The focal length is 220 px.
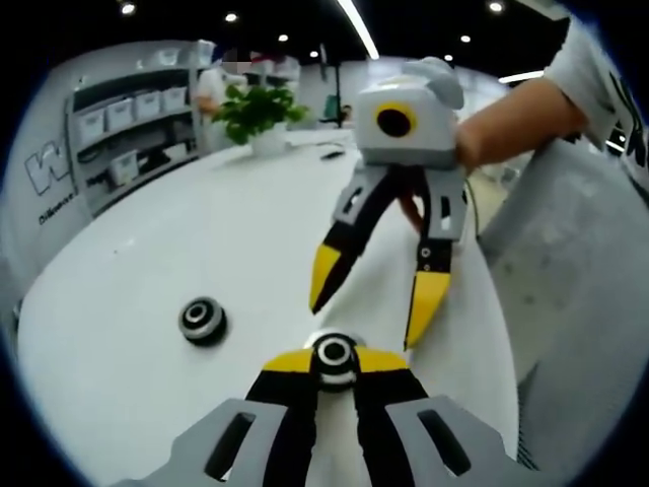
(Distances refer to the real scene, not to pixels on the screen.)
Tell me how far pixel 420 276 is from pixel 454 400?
0.299 feet

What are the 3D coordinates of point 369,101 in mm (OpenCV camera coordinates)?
(24, -94, 113)

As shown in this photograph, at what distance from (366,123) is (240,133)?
703mm

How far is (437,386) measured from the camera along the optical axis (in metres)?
0.11

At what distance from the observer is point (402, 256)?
8.91 inches

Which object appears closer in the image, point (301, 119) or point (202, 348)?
point (202, 348)

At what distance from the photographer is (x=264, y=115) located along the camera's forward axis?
614 mm

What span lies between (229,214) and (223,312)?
0.22 m

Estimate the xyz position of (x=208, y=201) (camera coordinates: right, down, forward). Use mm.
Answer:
(-259, -103, 394)

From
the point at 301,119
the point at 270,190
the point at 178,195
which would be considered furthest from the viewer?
the point at 301,119

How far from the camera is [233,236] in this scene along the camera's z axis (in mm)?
270

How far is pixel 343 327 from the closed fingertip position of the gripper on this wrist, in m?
0.04

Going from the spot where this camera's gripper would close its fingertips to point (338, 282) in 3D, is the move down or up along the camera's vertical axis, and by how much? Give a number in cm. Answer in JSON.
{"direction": "up", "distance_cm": 3.5}

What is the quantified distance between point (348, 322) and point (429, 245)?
0.09 meters

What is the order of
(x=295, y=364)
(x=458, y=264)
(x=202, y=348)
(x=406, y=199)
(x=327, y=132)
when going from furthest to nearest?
(x=327, y=132), (x=458, y=264), (x=406, y=199), (x=202, y=348), (x=295, y=364)

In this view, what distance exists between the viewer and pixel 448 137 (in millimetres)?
113

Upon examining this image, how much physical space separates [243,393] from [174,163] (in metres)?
2.44

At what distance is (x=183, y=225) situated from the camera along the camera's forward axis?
31.2cm

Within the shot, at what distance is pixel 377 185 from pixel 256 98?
691 mm

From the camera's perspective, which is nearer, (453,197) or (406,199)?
(453,197)

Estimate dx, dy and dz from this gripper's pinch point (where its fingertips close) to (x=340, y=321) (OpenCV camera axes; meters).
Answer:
(0.003, -0.003, 0.047)

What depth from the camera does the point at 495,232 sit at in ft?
0.76

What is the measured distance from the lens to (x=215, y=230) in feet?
0.94

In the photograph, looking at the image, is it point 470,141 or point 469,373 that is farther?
point 470,141

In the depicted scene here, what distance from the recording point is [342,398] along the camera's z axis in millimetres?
112

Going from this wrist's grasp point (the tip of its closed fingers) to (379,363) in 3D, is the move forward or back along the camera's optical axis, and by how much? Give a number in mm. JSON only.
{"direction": "back", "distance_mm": 31}

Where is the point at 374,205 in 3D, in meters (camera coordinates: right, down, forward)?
(0.034, -0.036, 0.167)
